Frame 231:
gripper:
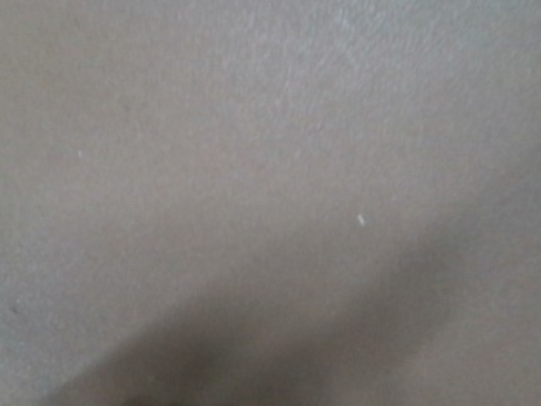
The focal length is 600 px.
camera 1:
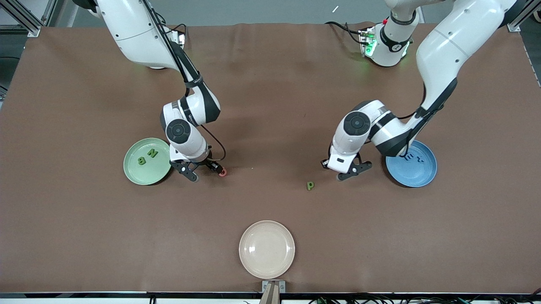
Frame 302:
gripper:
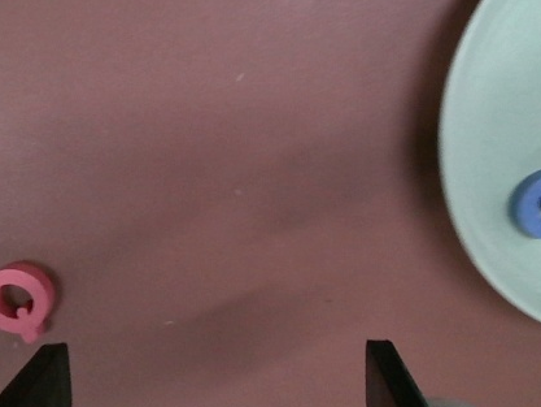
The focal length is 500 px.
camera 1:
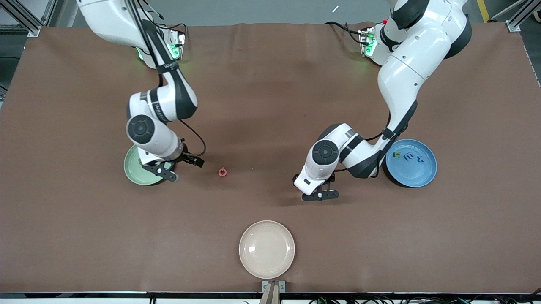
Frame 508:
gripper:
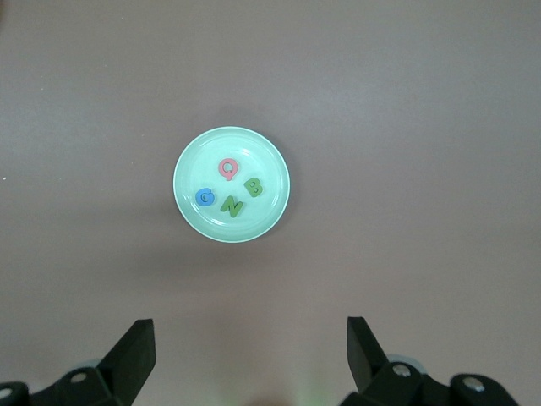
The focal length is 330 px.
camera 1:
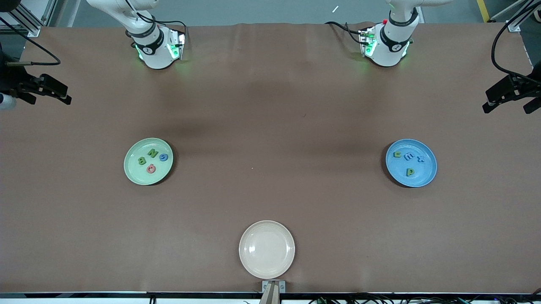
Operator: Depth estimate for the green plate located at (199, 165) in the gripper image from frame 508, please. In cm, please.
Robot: Estimated at 57.2 cm.
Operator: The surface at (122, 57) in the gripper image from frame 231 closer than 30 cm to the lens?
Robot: yes
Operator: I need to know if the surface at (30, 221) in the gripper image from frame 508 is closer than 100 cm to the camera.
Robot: yes
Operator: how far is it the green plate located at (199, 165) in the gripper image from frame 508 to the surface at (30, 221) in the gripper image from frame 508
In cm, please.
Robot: About 33.6 cm.
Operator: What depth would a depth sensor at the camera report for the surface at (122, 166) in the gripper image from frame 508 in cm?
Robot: 57.8 cm.
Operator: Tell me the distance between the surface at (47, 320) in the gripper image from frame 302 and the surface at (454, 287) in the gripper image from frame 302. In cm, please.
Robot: Best guess: 20.1 cm.
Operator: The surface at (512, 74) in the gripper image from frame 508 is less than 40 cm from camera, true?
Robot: no
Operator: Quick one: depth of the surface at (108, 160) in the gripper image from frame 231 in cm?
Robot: Looks like 13.9 cm.
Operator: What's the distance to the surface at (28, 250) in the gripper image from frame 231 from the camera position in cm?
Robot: 14.0 cm.
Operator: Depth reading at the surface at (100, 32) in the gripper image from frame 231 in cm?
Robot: Close to 13.7 cm.
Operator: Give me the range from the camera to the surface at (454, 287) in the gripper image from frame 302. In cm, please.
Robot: Maybe 25.4 cm.
